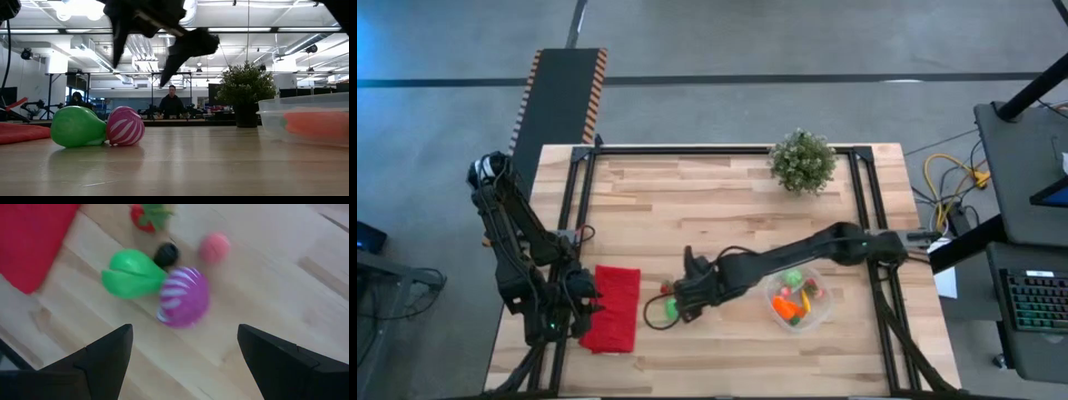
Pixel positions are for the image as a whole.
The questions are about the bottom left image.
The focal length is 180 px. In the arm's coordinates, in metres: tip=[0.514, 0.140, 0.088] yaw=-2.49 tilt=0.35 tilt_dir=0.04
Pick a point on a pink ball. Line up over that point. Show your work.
Pink ball: at (214, 247)
Spot straight below the gripper: (202, 314)
Error right in the picture ≈ 0.008 m
Error up in the picture ≈ 0.058 m
Picture right, in the arm's axes = (cos(yaw), sin(yaw)) = (cos(-2.49), sin(-2.49)) = (-0.795, -0.606)
Picture up, in the arm's axes = (-sin(yaw), cos(yaw)) = (0.606, -0.795)
Move = error right * picture right + error up * picture up = 0.008 * (-0.795, -0.606) + 0.058 * (0.606, -0.795) = (0.029, -0.051) m
Target = tip + move = (0.514, 0.140) + (0.029, -0.051) = (0.543, 0.089) m
Length of the move = sqrt(0.029^2 + (-0.051)^2) = 0.059 m
Lined up before the move (within 0.02 m)? 0.059 >= 0.02, so no
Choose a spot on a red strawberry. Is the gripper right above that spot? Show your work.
Red strawberry: at (147, 215)
Spot straight below the gripper: (202, 314)
Error right in the picture ≈ -0.054 m
Error up in the picture ≈ 0.089 m
Picture right, in the arm's axes = (cos(yaw), sin(yaw)) = (cos(-2.49), sin(-2.49)) = (-0.795, -0.606)
Picture up, in the arm's axes = (-sin(yaw), cos(yaw)) = (0.606, -0.795)
Move = error right * picture right + error up * picture up = -0.054 * (-0.795, -0.606) + 0.089 * (0.606, -0.795) = (0.097, -0.038) m
Target = tip + move = (0.514, 0.140) + (0.097, -0.038) = (0.611, 0.102) m
Length of the move = sqrt(0.097^2 + (-0.038)^2) = 0.104 m
Lined up (within 0.02 m)? 0.104 >= 0.02, so no
